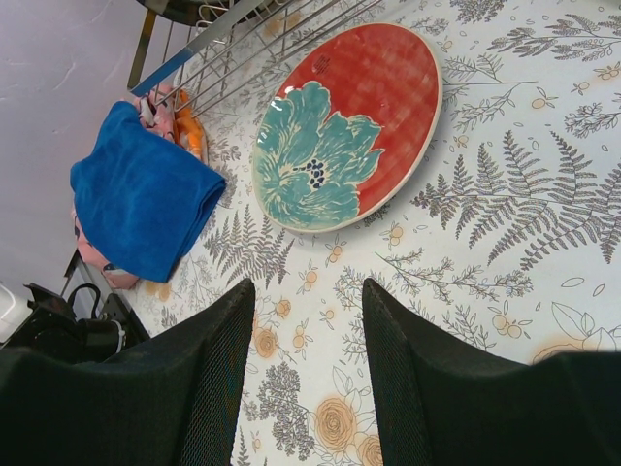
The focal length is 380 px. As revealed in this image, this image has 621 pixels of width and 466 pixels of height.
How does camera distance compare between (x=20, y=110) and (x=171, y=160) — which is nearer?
(x=171, y=160)

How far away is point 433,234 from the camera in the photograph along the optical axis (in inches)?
11.74

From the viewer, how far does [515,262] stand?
255 mm

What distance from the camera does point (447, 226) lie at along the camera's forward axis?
292 mm

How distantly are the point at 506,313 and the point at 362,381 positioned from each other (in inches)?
4.74

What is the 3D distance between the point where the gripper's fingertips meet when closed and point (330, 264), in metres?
0.206

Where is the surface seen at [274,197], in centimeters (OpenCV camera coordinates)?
(-3.8, -4.1, 39.6)

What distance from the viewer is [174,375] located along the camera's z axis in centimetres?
6.4

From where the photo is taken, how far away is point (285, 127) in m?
0.426

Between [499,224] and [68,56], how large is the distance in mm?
713

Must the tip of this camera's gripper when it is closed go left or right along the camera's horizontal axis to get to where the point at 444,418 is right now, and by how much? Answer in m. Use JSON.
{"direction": "right", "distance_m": 0.022}

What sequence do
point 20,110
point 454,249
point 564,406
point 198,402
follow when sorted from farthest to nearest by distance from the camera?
1. point 20,110
2. point 454,249
3. point 198,402
4. point 564,406

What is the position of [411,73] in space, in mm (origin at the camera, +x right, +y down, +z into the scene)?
(88, -143, 331)

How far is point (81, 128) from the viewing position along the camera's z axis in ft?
2.240

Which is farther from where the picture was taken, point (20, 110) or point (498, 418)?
point (20, 110)

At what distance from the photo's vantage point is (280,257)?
1.305 feet

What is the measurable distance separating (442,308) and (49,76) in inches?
27.92

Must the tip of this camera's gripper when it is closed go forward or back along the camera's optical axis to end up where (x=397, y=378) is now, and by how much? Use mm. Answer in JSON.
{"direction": "back", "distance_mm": 63}

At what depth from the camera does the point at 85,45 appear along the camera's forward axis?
63.9 cm

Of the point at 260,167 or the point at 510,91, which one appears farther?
the point at 260,167

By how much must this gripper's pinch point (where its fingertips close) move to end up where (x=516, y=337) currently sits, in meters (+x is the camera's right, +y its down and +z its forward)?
(0.134, 0.045, 0.094)

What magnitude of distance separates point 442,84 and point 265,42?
0.306 metres

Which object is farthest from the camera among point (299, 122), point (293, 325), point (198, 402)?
point (299, 122)

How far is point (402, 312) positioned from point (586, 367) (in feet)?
0.243

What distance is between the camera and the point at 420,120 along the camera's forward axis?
30.8cm

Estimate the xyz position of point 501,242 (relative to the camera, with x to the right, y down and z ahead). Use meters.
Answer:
(0.133, 0.003, 0.265)

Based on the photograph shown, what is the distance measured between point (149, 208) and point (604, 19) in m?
0.486
